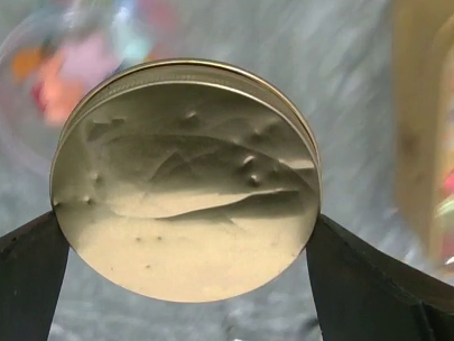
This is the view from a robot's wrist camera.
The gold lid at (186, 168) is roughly 0.078m across.
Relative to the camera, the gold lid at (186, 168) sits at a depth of 0.123m.
